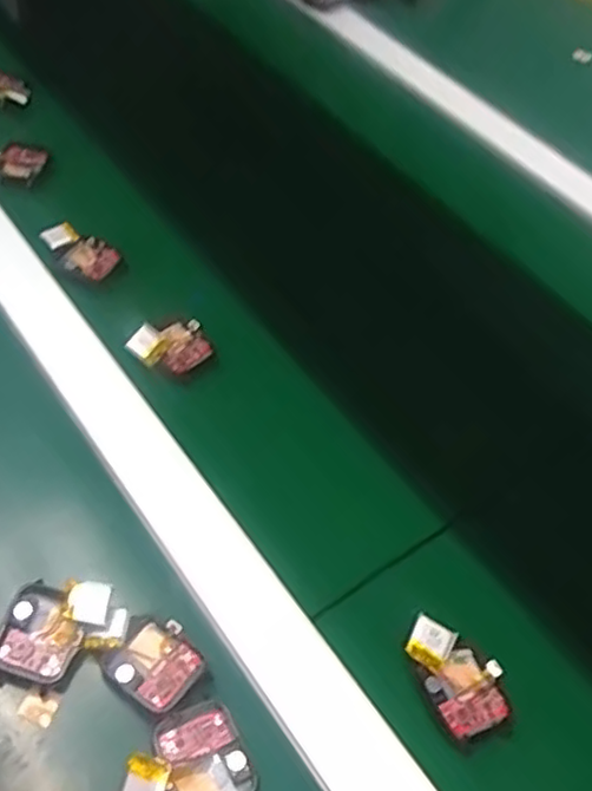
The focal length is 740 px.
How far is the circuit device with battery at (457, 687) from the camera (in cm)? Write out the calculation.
Endpoints: (420, 612), (487, 734)
Actual size ~ 6.5 cm
Size in pixels = sqrt((487 - 420)**2 + (734 - 612)**2) = 139 px
Depth = focal length * actual size / size in pixels = 740 * 6.5 / 139 = 34.6 cm
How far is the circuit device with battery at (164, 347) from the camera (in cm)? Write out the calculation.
Endpoints: (128, 352), (213, 344)
Actual size ~ 5.2 cm
Size in pixels = sqrt((213 - 128)**2 + (352 - 344)**2) = 85 px
Depth = focal length * actual size / size in pixels = 740 * 5.2 / 85 = 45.3 cm
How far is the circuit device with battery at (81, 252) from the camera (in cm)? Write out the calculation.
Endpoints: (40, 233), (116, 270)
Actual size ~ 5.7 cm
Size in pixels = sqrt((116 - 40)**2 + (270 - 233)**2) = 85 px
Depth = focal length * actual size / size in pixels = 740 * 5.7 / 85 = 49.6 cm
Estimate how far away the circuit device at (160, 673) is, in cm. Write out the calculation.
Endpoints: (180, 625), (116, 689)
Actual size ~ 4.1 cm
Size in pixels = sqrt((180 - 116)**2 + (689 - 625)**2) = 91 px
Depth = focal length * actual size / size in pixels = 740 * 4.1 / 91 = 33.3 cm
